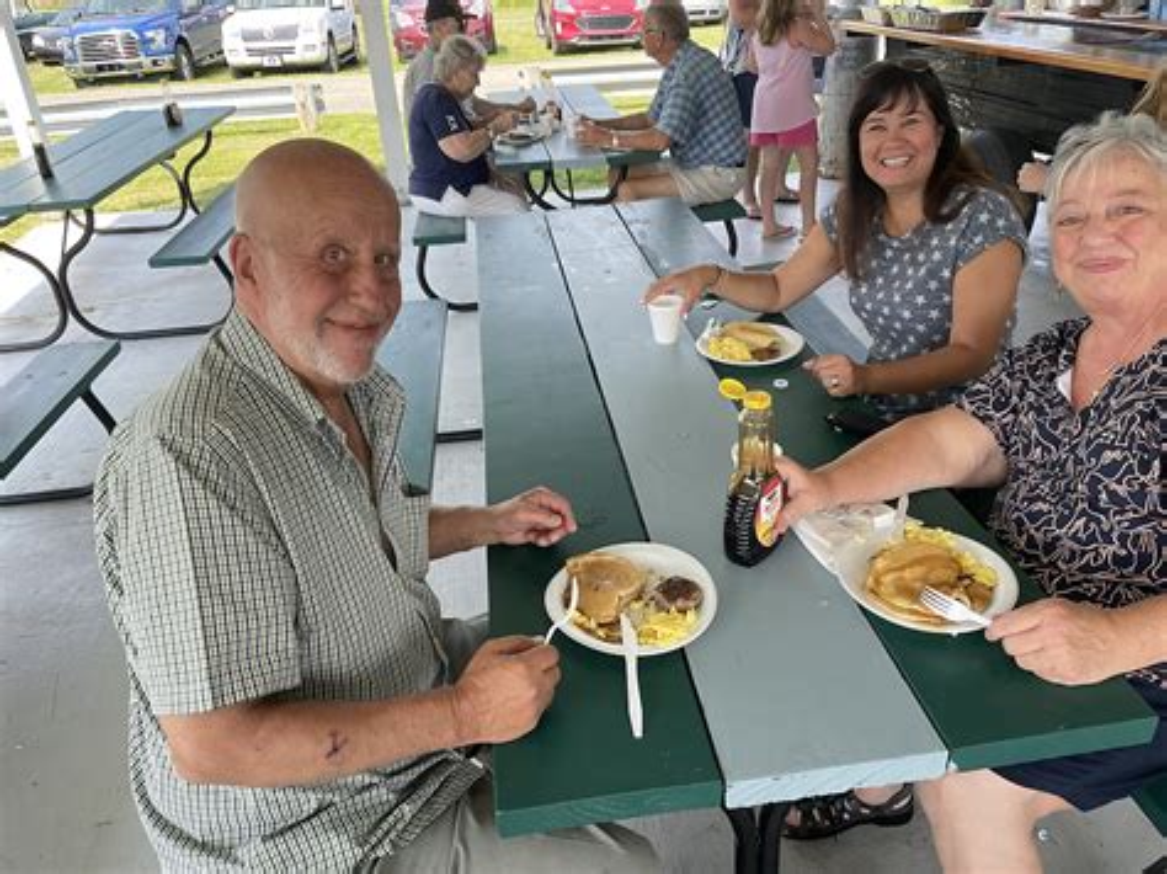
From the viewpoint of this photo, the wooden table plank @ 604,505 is 1.71 m away.
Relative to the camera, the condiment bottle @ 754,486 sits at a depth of 1.55 m.
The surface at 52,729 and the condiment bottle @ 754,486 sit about 1.43 m from each other.
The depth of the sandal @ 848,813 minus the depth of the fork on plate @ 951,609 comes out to 0.52 m.
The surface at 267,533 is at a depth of 1.37 m.
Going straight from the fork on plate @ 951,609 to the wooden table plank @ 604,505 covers 0.48 m.
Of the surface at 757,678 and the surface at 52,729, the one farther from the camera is the surface at 52,729.
